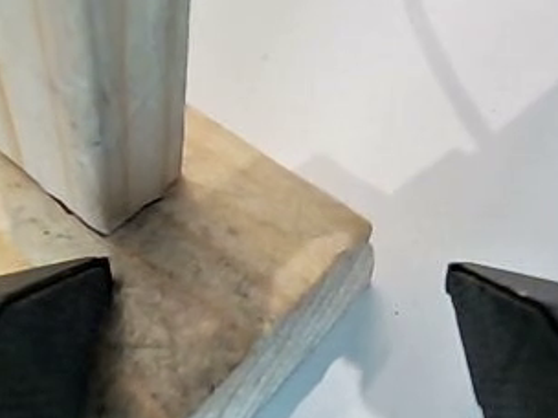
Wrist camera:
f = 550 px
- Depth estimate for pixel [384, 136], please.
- 153 mm.
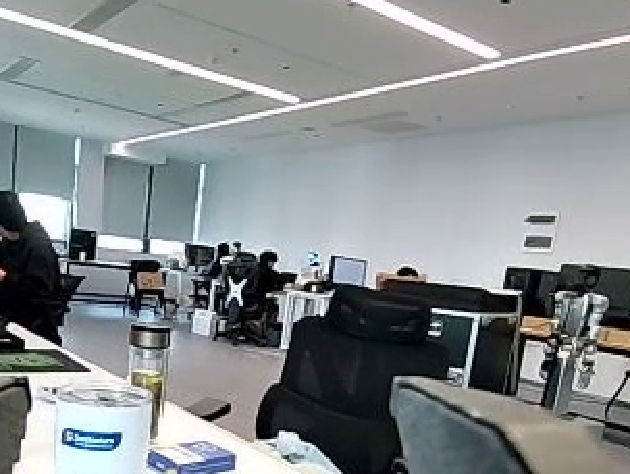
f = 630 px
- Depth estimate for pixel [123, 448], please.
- 489 mm.
